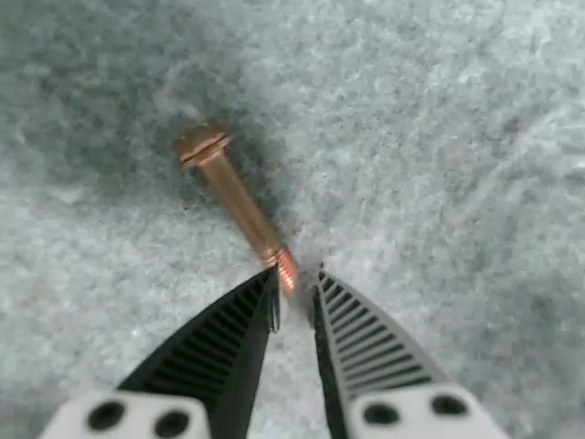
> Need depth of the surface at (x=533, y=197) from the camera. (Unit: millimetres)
146
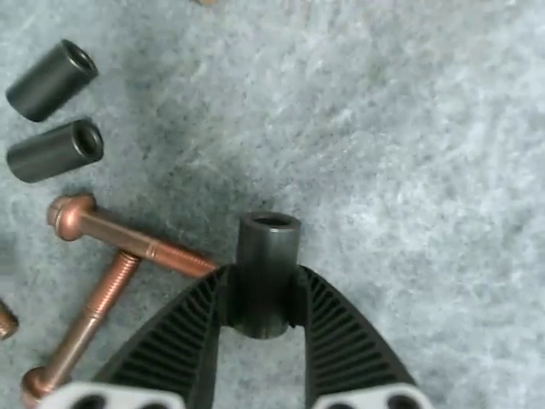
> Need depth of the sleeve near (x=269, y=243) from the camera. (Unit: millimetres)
110
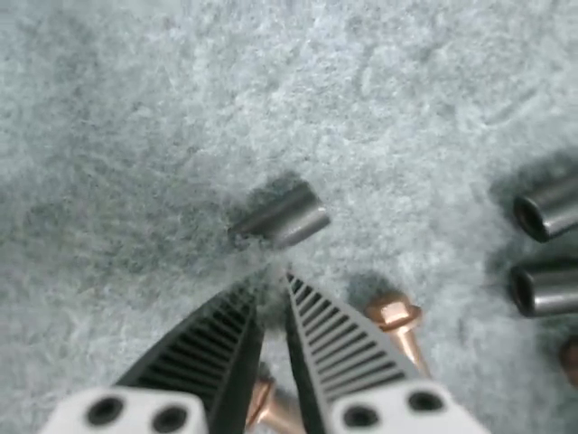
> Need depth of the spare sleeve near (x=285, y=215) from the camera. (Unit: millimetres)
138
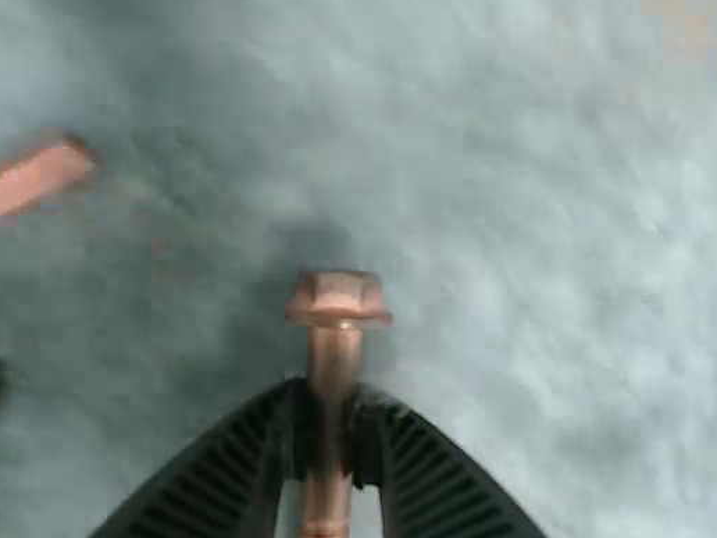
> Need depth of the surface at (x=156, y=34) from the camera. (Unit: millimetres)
147
